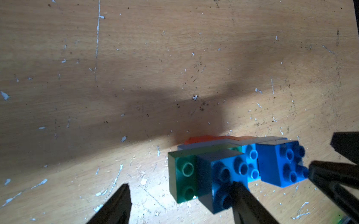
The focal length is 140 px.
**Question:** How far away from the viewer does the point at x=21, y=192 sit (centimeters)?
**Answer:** about 12.7 centimetres

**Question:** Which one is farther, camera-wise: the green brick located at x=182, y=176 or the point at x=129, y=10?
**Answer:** the point at x=129, y=10

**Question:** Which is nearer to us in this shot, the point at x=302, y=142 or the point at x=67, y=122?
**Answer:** the point at x=67, y=122

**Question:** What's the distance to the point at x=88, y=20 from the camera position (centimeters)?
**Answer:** about 14.9 centimetres

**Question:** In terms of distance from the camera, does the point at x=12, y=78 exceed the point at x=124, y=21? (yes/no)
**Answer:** no

